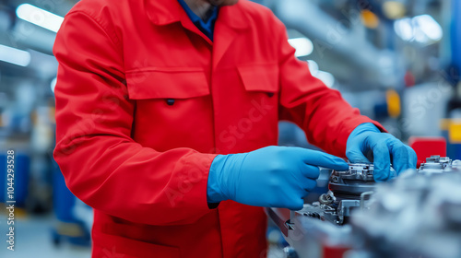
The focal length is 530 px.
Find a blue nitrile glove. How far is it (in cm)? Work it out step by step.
Position in the image: (267, 176)
Edge pixels: (208, 183), (347, 165)
Span in pixels = sqrt((347 - 208)^2 + (183 - 165)^2) = 140 px
True span ≈ 20.9 cm
Depth = focal length * true span / span in pixels = 530 * 20.9 / 140 = 79.1 cm
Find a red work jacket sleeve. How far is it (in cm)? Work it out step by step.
Position in the image: (111, 139)
Edge pixels: (57, 34), (166, 224)
Span in pixels = sqrt((166 - 57)^2 + (224 - 34)^2) = 219 px
True span ≈ 35.6 cm
Depth = focal length * true span / span in pixels = 530 * 35.6 / 219 = 86.2 cm
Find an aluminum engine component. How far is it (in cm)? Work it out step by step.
Position in the image: (352, 181)
Edge pixels: (329, 188), (372, 173)
Span in pixels = sqrt((372 - 329)^2 + (188 - 173)^2) = 46 px
True span ≈ 7.0 cm
Depth = focal length * true span / span in pixels = 530 * 7.0 / 46 = 80.7 cm
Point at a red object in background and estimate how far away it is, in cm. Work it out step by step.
Position in the image: (428, 147)
Edge pixels: (409, 146), (445, 146)
Span in pixels = 445 - 409 = 36 px
True span ≈ 7.1 cm
Depth = focal length * true span / span in pixels = 530 * 7.1 / 36 = 104.5 cm
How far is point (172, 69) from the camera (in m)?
1.003
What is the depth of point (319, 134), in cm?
115.0
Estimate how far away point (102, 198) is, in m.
0.852
